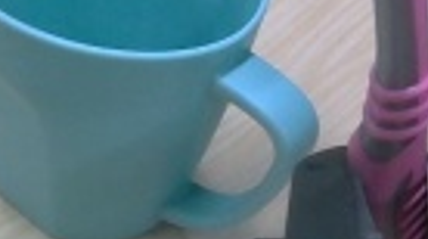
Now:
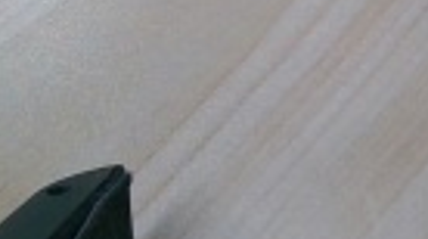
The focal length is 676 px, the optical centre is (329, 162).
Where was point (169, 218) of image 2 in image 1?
out of view
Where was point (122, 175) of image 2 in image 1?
on the gripper
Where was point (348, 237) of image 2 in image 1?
out of view
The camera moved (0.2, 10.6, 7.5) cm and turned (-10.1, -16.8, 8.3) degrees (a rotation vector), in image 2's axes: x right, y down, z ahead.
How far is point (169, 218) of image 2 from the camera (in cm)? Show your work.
Same point in image 1: out of view, so can't triangulate
Estimated depth ~ 11.0 cm
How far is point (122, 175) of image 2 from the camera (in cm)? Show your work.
Same point in image 1: it moves with the camera, so can't triangulate
Estimated depth ~ 8.5 cm
